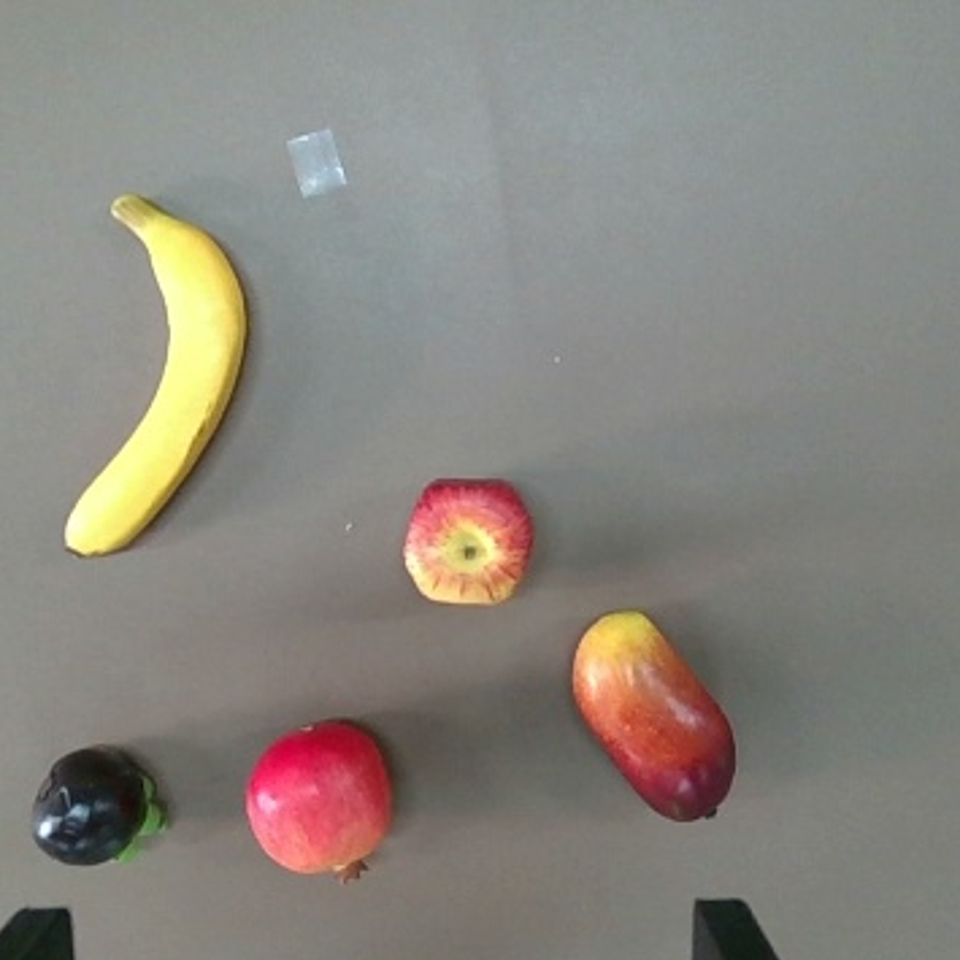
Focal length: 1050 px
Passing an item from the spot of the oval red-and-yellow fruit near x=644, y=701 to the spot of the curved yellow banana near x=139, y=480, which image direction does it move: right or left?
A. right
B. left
B
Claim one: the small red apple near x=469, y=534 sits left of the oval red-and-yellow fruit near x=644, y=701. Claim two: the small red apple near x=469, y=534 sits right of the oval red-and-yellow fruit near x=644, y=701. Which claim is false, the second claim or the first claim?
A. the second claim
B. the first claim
A
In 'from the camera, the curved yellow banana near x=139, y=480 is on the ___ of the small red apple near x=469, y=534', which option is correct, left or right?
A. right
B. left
B
